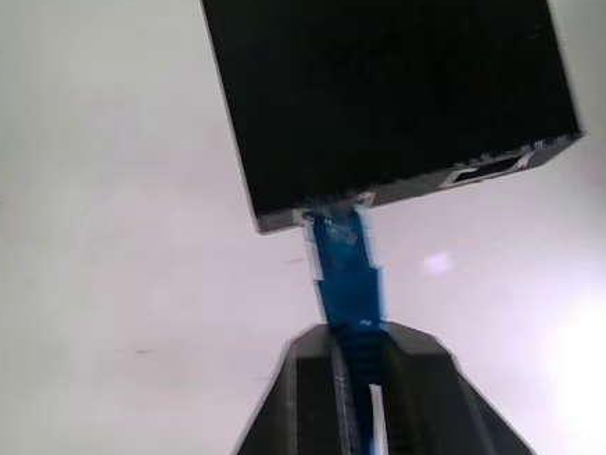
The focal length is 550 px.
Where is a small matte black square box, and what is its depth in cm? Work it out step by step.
Location: (397, 86)
Edge pixels: (228, 103), (553, 25)
Apparent span = sqrt((553 - 228)^2 + (103 - 25)^2) = 334 px
True span: about 4.7 cm
Distance = focal length * true span / apparent span = 550 * 4.7 / 334 = 7.7 cm
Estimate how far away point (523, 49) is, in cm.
7.6
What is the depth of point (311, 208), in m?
0.085
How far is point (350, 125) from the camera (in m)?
0.081
